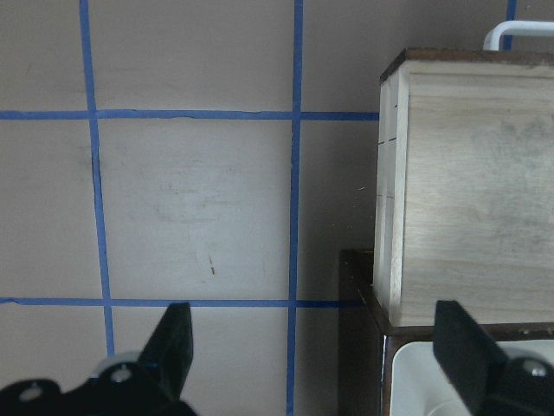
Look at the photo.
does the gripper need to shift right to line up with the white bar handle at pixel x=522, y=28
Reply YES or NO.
YES.
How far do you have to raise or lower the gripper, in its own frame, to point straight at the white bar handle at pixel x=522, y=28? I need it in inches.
5.8 inches up.
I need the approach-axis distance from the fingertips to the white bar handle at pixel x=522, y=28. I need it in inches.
8.4 inches.
